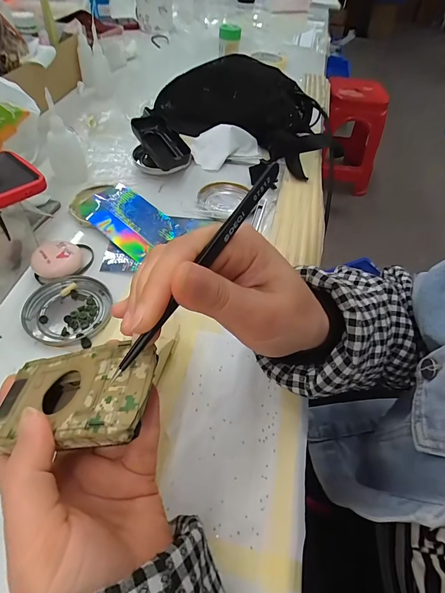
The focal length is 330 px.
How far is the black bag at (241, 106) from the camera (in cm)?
55.3
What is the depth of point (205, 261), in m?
0.158
